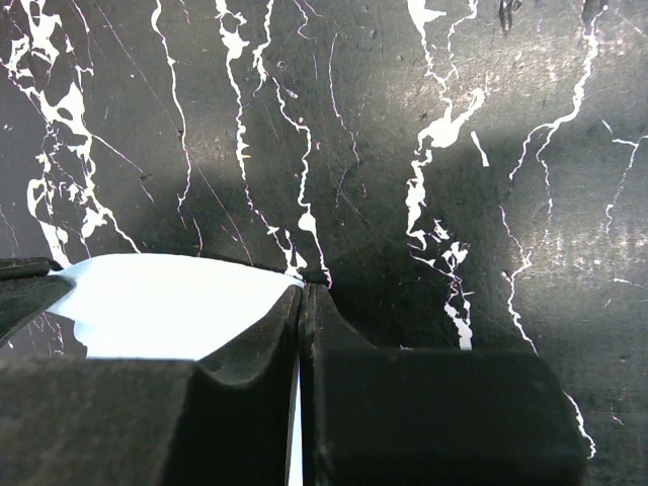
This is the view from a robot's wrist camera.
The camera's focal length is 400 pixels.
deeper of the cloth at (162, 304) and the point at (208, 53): The cloth at (162, 304).
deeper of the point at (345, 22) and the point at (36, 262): The point at (36, 262).
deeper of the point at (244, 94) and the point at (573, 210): The point at (244, 94).
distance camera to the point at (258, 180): 151 mm.
